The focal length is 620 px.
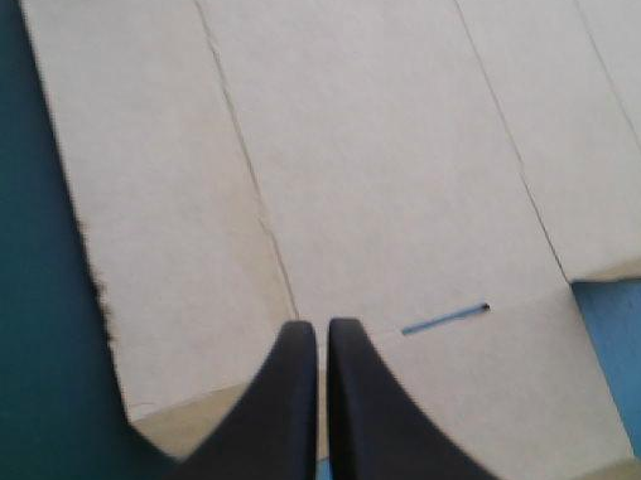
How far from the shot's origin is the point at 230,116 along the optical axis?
347mm

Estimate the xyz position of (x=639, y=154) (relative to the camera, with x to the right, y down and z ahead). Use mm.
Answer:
(227, -62, 447)

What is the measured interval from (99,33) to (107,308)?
147 millimetres

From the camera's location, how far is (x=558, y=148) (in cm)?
42.4

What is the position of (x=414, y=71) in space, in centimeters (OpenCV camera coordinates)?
(6.0, -10.9, 39.6)

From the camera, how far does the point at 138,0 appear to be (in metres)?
0.341

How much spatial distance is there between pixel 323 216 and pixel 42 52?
0.172m

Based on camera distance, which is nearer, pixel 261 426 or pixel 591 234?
pixel 261 426

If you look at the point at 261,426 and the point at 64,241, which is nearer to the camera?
the point at 261,426

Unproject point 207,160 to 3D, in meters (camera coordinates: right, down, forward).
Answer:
(-0.062, -0.044, 0.338)

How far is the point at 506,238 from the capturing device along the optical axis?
39.6 cm

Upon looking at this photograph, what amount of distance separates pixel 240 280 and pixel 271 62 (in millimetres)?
129

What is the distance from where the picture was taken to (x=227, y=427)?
8.2cm

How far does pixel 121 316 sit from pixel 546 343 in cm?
25.1

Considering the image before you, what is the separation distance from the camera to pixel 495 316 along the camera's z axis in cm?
38.3

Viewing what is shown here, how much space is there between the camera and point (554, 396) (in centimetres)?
38.4

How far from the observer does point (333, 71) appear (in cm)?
37.3

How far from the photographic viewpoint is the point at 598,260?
1.368 ft

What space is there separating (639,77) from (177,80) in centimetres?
34.0

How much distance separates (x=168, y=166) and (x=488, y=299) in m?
0.205
